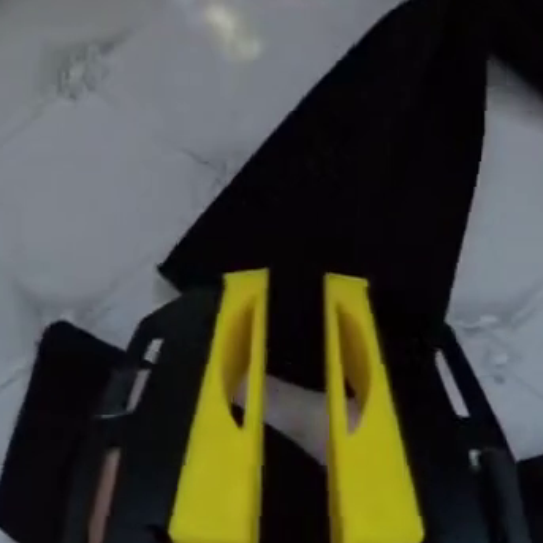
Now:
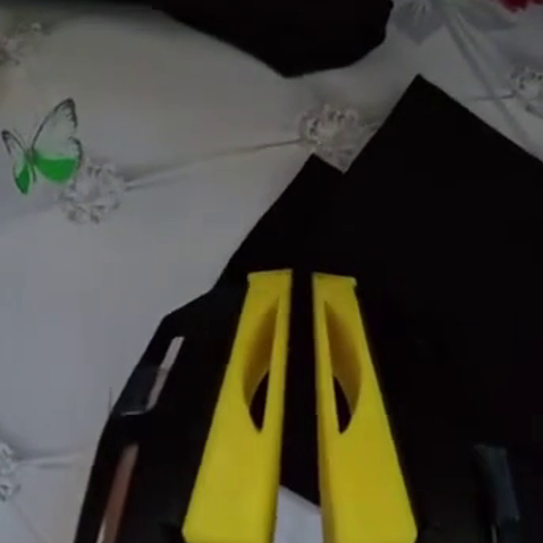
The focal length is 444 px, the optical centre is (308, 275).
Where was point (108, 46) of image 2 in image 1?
out of view
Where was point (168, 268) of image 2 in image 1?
[40, 14]
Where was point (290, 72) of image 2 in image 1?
out of view
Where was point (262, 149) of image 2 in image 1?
out of view
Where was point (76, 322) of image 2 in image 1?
out of view
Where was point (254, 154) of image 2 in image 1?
out of view
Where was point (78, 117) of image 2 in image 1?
out of view
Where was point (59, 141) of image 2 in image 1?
out of view
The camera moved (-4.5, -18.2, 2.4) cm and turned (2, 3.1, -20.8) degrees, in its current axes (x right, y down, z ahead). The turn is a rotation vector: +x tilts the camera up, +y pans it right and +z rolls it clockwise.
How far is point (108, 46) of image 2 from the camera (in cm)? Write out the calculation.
Match in image 1: out of view, so can't triangulate
Estimated depth ≈ 18.6 cm
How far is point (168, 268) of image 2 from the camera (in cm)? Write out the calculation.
Match in image 1: (40, 14)
Lens distortion: too large to triangulate
Estimated depth ≈ 17.2 cm
